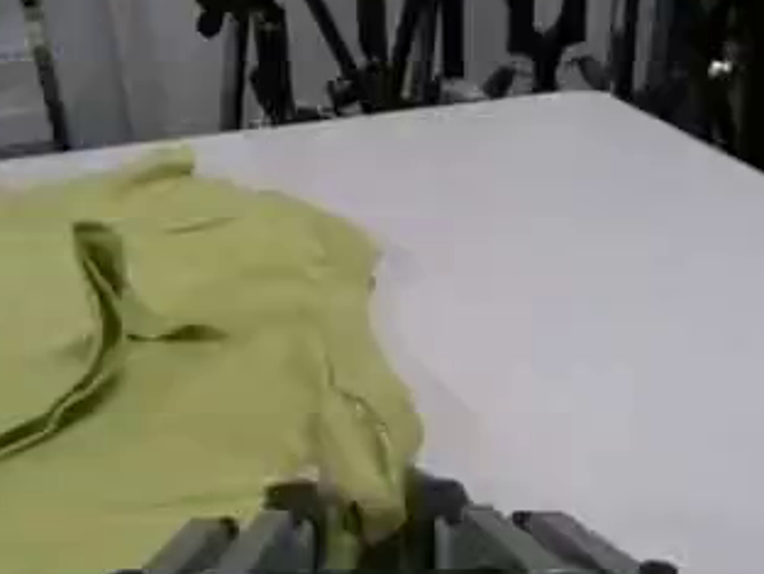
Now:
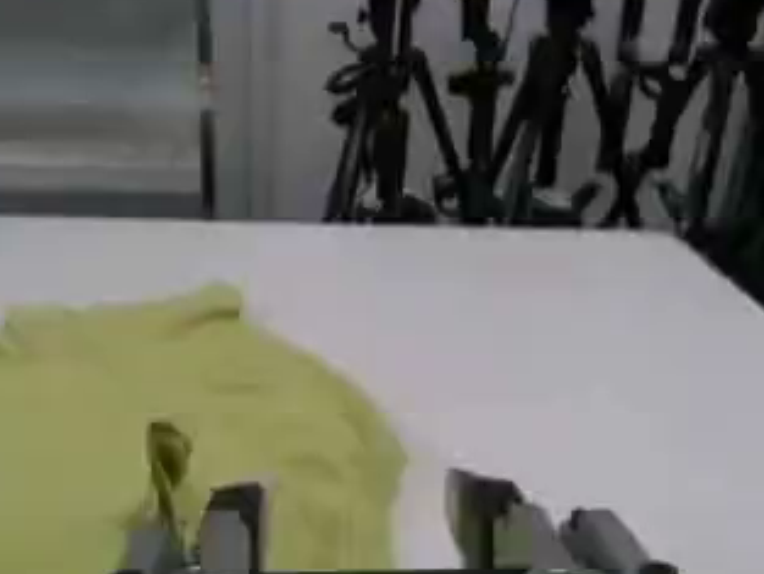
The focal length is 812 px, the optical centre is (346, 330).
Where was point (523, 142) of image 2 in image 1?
[423, 30]
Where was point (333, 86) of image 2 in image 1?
out of view
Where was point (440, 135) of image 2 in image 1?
[327, 33]
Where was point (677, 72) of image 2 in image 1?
out of view
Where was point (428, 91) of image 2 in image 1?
out of view
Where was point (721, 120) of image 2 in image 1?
out of view
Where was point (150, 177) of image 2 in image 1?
out of view
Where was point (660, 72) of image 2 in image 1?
out of view
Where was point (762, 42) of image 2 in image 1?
out of view
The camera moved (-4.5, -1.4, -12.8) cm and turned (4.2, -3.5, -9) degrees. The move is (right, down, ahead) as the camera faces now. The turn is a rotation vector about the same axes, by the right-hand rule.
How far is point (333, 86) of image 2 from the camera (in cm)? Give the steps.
Match in image 1: out of view, so can't triangulate
Estimated depth: about 136.9 cm
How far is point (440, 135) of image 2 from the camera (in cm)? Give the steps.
Match in image 1: (327, 33)
Lens distortion: small
Without the rotation = (327, 33) rotated by (-4.2, 3.5, 9) degrees = (417, 103)
Disparity in y = 103 - 135 = -32 px
Pixels from centre = 103 - 330 = -227 px
Depth = (focal length * move down - pixels from centre * move ahead) / disparity = (812 * (-1.4) - (-227) * (-12.8)) / (-32) = (-1136.8 - 2905.6) / (-32) = -4042.4 / (-32) = 126.3 cm
